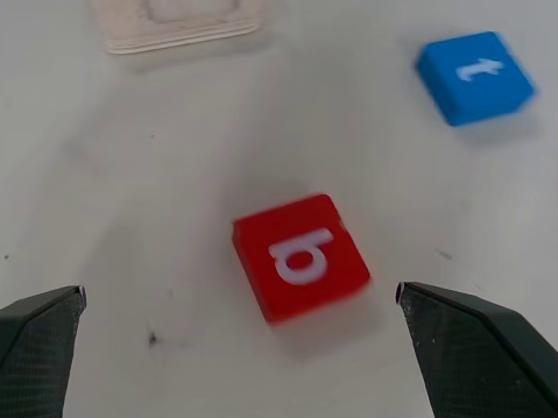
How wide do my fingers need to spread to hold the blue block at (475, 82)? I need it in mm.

I'd put it at 35 mm.

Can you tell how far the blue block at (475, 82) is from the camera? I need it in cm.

Its depth is about 16.7 cm.

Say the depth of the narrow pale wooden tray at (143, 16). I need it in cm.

Close to 18.0 cm.

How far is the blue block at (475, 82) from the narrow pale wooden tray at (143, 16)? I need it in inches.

My estimate is 5.0 in.

